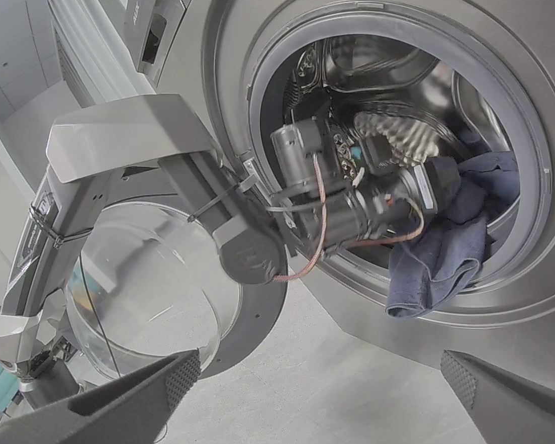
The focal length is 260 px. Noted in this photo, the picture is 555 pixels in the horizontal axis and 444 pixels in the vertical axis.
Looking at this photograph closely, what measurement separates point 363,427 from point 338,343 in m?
0.244

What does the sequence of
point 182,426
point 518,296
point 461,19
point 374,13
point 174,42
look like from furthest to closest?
point 182,426, point 174,42, point 518,296, point 374,13, point 461,19

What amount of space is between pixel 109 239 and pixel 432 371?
65.3cm

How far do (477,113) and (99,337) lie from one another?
0.774 m

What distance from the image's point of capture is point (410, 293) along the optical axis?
0.261 m

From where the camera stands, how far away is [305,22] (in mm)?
171

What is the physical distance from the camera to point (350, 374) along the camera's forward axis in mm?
567

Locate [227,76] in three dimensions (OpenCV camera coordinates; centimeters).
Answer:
(-6.1, -16.9, 28.1)

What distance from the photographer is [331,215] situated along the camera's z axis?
0.222 meters

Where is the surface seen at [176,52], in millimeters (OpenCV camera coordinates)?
(-134, -214, 291)

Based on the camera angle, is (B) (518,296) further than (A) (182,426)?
No

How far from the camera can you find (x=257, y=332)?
1.556ft

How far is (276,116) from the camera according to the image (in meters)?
0.318

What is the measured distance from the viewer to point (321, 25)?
0.531 feet

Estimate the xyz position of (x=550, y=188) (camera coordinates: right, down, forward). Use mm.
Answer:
(181, -23, 117)

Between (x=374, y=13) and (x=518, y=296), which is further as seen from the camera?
(x=518, y=296)

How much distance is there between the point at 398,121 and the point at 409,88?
89 mm

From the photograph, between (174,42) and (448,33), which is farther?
(174,42)

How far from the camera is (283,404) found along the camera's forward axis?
60.6 centimetres

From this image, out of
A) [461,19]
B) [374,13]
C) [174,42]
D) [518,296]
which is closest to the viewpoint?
[461,19]

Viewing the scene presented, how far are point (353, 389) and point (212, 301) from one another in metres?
0.421

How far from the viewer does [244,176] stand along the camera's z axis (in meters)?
0.411

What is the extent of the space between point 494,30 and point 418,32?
0.152 feet
